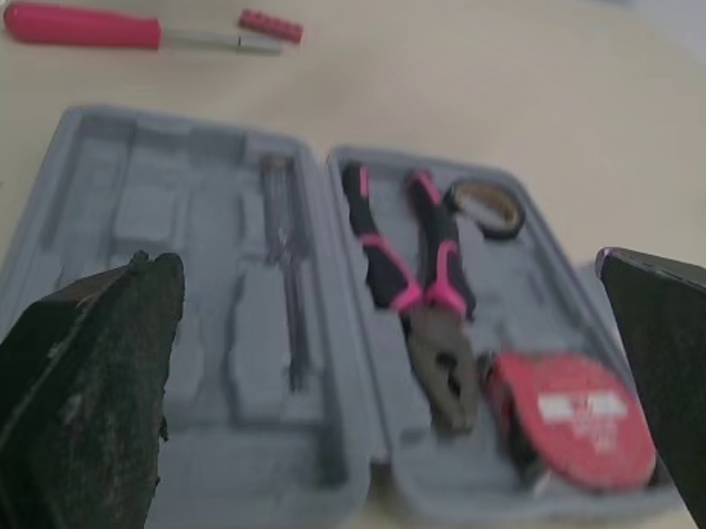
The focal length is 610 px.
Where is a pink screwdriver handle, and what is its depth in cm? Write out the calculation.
Pixel: (32, 20)
Edges: (81, 45), (84, 8)
Apparent size = √((84 − 81)² + (45 − 8)²) = 37 px
Actual size ≈ 2.2 cm
Distance from the camera = focal length × actual size ÷ apparent size = 610 × 2.2 ÷ 37 = 36.3 cm
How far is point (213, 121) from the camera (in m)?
0.31
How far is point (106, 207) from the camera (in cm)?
25.5
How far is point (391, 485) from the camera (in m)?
0.19
